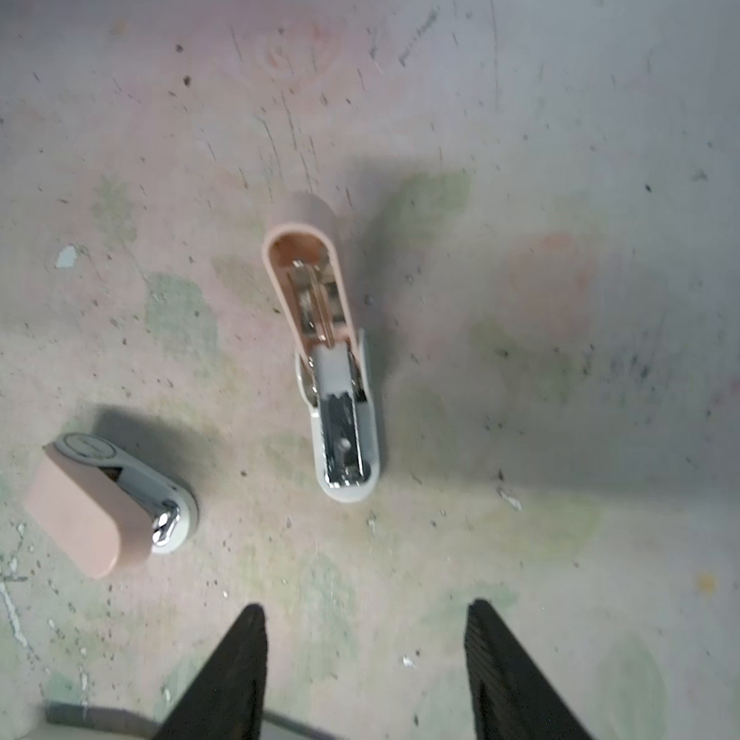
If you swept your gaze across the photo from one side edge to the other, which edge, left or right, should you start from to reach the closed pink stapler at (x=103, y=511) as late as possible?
right

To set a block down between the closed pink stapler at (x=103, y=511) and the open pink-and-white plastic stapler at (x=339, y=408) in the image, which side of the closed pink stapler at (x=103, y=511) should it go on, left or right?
right

